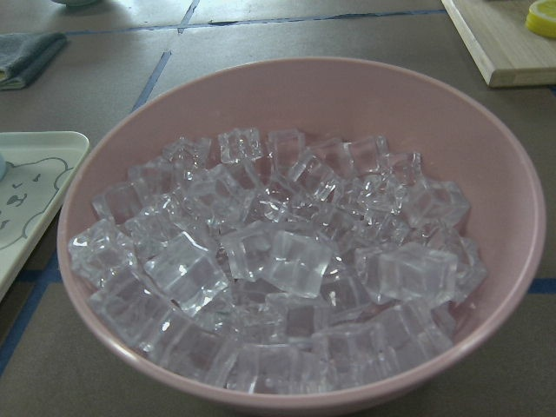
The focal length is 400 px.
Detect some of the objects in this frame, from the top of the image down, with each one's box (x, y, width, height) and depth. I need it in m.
1. wooden cutting board: [441, 0, 115, 87], 0.385 m
2. yellow lemon slice: [526, 0, 30, 37], 0.393 m
3. gray cloth: [0, 33, 67, 56], 0.478 m
4. pink bowl: [57, 57, 489, 359], 0.212 m
5. clear ice cube: [218, 128, 45, 36], 0.240 m
6. clear ice cube: [268, 129, 37, 46], 0.260 m
7. white tray: [0, 132, 89, 169], 0.353 m
8. clear ice cube: [345, 136, 43, 39], 0.244 m
9. clear ice cube: [288, 150, 54, 51], 0.244 m
10. clear ice cube: [401, 179, 69, 48], 0.211 m
11. clear ice cube: [92, 182, 50, 43], 0.198 m
12. clear ice cube: [68, 219, 70, 69], 0.158 m
13. clear ice cube: [221, 221, 53, 60], 0.188 m
14. clear ice cube: [264, 230, 68, 68], 0.181 m
15. clear ice cube: [144, 233, 84, 83], 0.164 m
16. clear ice cube: [379, 242, 78, 65], 0.168 m
17. clear ice cube: [89, 269, 83, 78], 0.150 m
18. clear ice cube: [320, 269, 53, 53], 0.181 m
19. clear ice cube: [236, 344, 82, 50], 0.142 m

